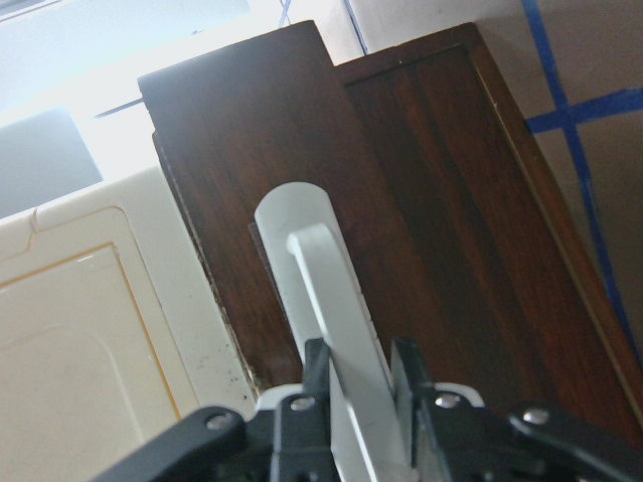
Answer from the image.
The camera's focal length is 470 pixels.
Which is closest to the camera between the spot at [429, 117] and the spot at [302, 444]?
The spot at [302, 444]

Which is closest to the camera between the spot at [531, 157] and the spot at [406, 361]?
The spot at [406, 361]

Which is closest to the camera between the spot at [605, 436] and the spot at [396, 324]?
The spot at [605, 436]

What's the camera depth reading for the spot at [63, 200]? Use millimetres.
Roughly 258 mm

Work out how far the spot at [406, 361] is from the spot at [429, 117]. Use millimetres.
Roughly 179 mm

